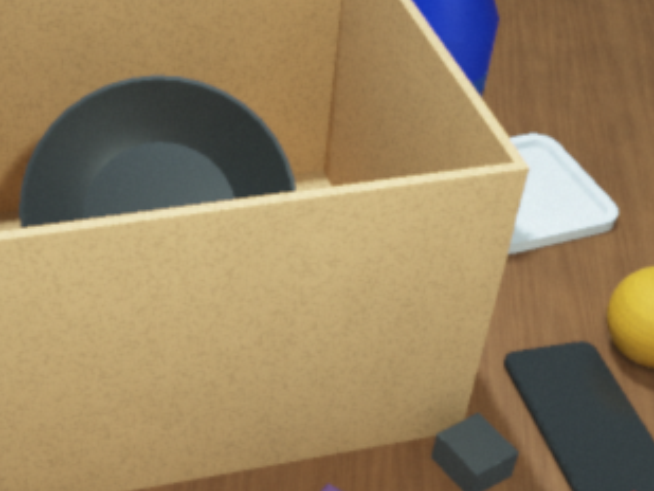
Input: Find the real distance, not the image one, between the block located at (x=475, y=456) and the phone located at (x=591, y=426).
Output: 9.9 centimeters.
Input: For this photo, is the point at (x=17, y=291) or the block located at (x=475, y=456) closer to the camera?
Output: The point at (x=17, y=291).
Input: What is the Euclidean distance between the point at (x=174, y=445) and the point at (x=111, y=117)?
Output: 22.6 centimeters.
